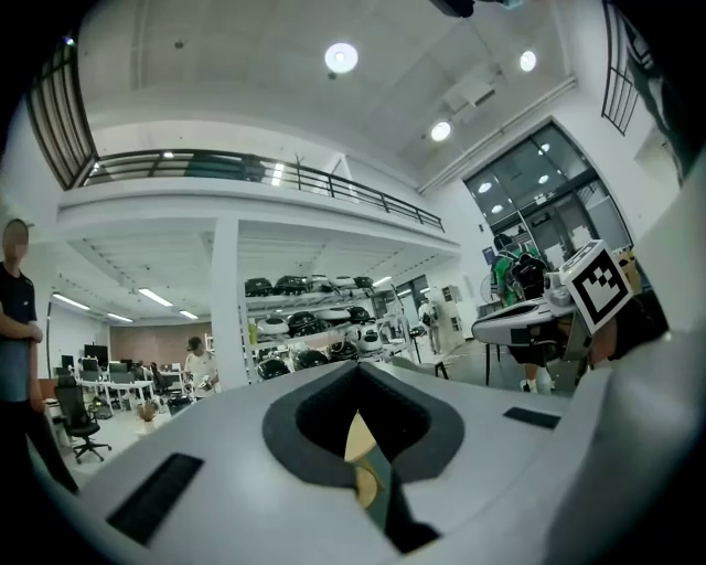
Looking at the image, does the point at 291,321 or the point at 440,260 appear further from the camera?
the point at 440,260

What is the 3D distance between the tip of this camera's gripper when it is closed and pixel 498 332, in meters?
0.180

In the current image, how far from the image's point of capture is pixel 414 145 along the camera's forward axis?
13.537ft

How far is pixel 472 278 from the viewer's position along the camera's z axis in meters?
4.138

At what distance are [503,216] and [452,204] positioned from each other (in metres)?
1.558

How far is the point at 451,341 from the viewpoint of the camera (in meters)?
4.145

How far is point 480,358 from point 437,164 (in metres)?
5.619

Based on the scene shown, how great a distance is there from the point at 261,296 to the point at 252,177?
68.08 inches

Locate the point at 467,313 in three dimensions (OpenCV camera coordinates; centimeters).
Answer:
(304.0, 91.6, 397.1)

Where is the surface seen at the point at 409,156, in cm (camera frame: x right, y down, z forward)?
(177.1, -399.8, 449.9)

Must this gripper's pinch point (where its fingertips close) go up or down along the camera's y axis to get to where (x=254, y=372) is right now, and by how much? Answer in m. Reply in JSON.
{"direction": "down", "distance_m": 0.715}

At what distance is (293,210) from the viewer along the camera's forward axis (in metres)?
1.773

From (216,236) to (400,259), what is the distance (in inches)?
165.47

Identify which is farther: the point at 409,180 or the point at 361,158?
the point at 409,180

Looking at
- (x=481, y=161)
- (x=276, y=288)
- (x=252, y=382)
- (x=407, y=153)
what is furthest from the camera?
(x=407, y=153)

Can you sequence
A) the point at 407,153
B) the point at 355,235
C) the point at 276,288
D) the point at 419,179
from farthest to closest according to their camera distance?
the point at 419,179
the point at 407,153
the point at 355,235
the point at 276,288

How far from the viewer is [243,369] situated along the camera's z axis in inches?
41.12

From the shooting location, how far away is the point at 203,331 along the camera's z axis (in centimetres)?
427.5

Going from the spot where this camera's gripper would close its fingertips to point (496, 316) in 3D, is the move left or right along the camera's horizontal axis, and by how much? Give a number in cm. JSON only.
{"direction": "right", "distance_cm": 18.8}

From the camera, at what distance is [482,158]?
3387 millimetres

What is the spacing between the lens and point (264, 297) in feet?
4.623

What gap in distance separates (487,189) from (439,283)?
128.63 inches

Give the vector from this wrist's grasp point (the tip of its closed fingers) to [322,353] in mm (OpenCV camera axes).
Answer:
(-358, 751, 1607)

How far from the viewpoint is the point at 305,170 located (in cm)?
233.8

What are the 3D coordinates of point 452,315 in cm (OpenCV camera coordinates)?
(273.3, 97.5, 421.2)

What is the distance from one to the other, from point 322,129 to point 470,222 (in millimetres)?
4550

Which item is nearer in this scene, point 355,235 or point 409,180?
point 355,235
